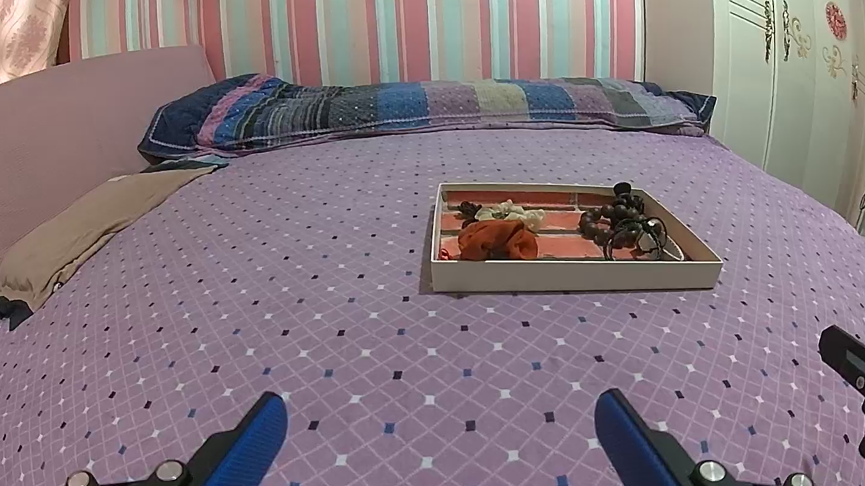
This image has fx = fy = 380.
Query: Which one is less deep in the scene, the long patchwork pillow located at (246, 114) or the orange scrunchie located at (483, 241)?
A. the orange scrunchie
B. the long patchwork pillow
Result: A
